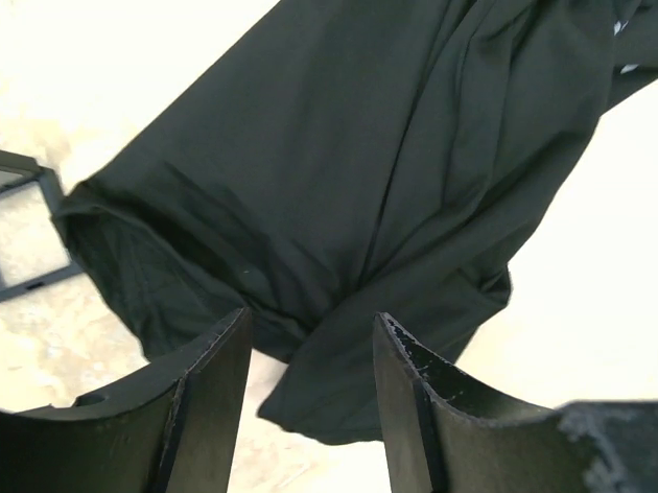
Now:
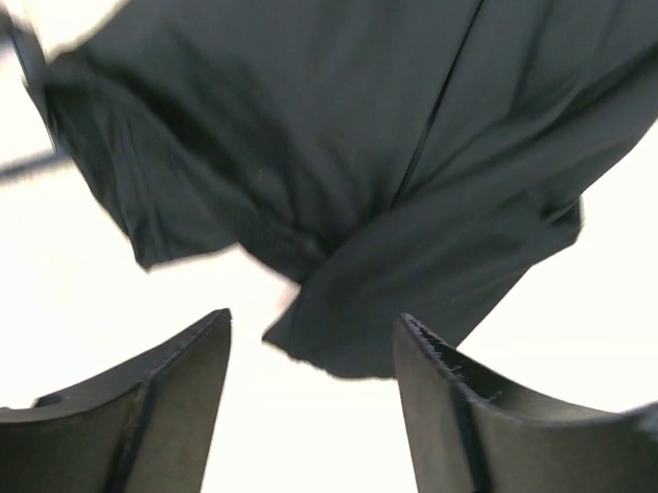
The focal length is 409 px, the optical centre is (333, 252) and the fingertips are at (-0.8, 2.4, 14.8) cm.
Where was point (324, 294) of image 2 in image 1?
[308, 366]
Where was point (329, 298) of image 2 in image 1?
[313, 369]
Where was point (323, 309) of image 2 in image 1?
[308, 381]
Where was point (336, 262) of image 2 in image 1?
[316, 340]
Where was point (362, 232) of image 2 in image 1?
[335, 313]
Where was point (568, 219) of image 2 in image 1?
[499, 287]
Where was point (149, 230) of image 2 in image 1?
[154, 325]
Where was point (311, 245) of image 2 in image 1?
[294, 328]
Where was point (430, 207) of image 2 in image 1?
[387, 286]
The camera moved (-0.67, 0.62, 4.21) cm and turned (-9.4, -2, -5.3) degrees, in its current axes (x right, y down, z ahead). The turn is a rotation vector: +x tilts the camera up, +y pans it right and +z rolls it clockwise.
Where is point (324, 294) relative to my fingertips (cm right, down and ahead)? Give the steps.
Same point in image 1: (308, 366)
Lens distortion: small
Without the rotation = (308, 366) rotated by (9.4, 2, 5.3) degrees = (316, 294)
Disparity in x = 316 - 324 = -8 px, too small to triangulate
Estimated depth ≈ 20.7 cm
Right of the camera = (x - centre x) × depth / focal length = (324 - 333) × 20.7 / 409 = -0.5 cm
Down from the camera = (y - centre y) × depth / focal length = (294 - 252) × 20.7 / 409 = 2.1 cm
From the fingertips = (right, down, depth) - fingertips = (-0.5, 2.1, 20.7) - (-0.8, 2.4, 14.8) = (0.3, -0.3, 5.9) cm
Would closing now pinch that exact spot? no
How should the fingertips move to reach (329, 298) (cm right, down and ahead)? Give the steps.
Same point in image 1: (313, 369)
Lens distortion: small
Without the rotation = (313, 369) rotated by (9.4, 2, 5.3) degrees = (320, 297)
Disparity in x = 320 - 329 = -9 px, too small to triangulate
Estimated depth ≈ 20.9 cm
Right of the camera = (x - centre x) × depth / focal length = (329 - 333) × 20.9 / 409 = -0.2 cm
Down from the camera = (y - centre y) × depth / focal length = (298 - 252) × 20.9 / 409 = 2.4 cm
From the fingertips = (right, down, depth) - fingertips = (-0.2, 2.4, 20.9) - (-0.8, 2.4, 14.8) = (0.6, 0.0, 6.1) cm
Would closing now pinch that exact spot? no
